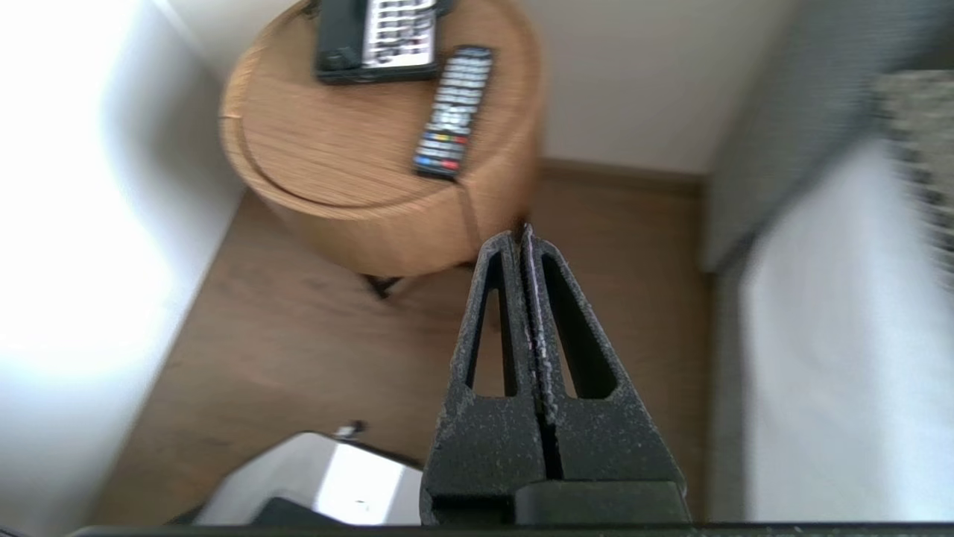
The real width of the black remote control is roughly 5.0 cm.
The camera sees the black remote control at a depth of 51.2 cm.
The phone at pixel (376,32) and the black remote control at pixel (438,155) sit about 18.5 cm from each other.
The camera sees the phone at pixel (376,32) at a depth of 56.4 cm.
